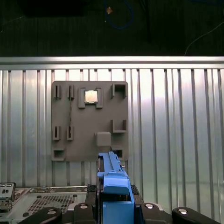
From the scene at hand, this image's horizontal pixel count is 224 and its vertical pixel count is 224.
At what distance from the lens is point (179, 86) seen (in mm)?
539

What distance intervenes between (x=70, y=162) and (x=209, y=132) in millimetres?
400

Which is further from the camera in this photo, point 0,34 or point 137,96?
point 0,34

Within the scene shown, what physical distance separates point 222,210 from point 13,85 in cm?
68.0

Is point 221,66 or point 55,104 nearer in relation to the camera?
point 55,104

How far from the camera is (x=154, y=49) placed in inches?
55.42

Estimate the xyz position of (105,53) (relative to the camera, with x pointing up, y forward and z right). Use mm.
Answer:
(436, 1366, -51)

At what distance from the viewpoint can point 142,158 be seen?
1.682 ft

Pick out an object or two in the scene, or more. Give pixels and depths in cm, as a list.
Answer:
- small square chip [90,96]: 48.8 cm
- grey fixture block [88,121]: 49.5 cm
- disk [115,187]: 11.7 cm

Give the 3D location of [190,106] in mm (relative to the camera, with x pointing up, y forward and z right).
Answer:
(15, 538, 223)

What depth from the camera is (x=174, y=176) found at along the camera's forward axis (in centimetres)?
51.9

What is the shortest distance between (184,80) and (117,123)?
0.754 feet

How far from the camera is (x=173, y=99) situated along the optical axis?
0.53 metres

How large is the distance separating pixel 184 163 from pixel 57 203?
353 mm

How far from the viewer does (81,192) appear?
0.44 m

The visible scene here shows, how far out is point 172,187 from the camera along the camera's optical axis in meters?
0.52

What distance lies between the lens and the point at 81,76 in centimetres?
51.3

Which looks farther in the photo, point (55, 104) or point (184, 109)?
point (184, 109)
